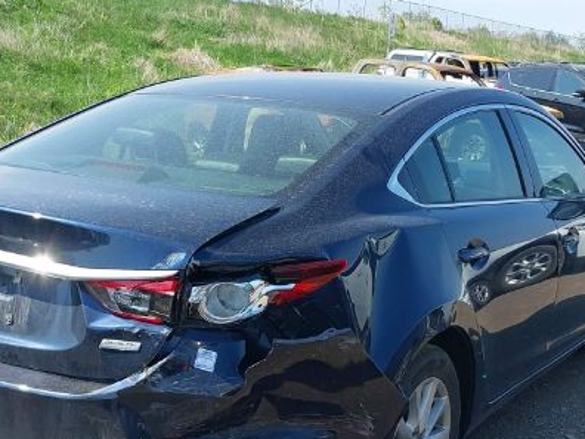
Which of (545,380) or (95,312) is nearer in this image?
(95,312)

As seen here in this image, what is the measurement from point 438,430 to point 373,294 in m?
0.83

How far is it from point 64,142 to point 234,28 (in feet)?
106

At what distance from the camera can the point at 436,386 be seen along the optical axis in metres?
3.91

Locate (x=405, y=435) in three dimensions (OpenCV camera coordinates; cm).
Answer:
(41, 78, 373)

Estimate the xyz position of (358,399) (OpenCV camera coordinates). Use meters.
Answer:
(0.21, 0.59, 3.35)

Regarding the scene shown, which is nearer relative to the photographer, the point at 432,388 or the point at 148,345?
the point at 148,345

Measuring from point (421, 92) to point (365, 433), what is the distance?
1.76 m

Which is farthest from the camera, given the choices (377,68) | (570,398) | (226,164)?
(377,68)

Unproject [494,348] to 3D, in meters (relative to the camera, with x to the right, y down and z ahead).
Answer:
(0.84, 0.54, 4.35)

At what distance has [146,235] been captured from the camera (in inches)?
122

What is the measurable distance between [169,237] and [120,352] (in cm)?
37

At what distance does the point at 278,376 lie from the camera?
10.3 ft

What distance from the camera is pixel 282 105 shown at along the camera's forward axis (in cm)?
432

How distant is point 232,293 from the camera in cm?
308

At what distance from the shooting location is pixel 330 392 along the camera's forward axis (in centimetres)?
328

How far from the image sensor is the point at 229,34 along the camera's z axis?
34073 mm

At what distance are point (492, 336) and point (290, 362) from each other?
1425 mm

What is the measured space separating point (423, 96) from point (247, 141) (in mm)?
886

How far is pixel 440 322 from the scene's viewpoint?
3.80 m

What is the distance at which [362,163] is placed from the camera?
382 cm

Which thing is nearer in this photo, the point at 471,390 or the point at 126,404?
the point at 126,404

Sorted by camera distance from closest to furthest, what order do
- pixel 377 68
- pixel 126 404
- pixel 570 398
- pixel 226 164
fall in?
pixel 126 404 < pixel 226 164 < pixel 570 398 < pixel 377 68
